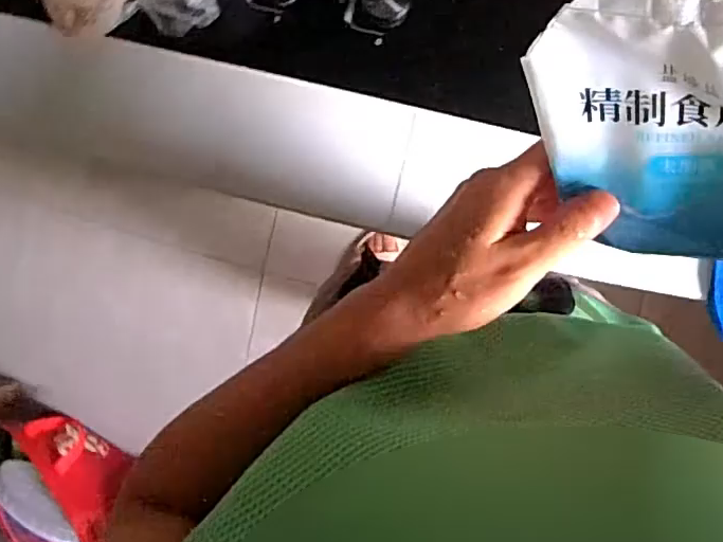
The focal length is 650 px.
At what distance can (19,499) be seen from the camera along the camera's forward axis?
3.669 feet

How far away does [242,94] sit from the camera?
55.4 cm

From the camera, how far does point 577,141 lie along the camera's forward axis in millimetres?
258

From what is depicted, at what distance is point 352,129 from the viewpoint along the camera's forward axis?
542 millimetres

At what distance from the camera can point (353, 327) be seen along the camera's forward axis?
0.311 metres

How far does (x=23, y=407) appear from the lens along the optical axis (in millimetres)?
1320

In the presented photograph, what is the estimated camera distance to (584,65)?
0.752ft
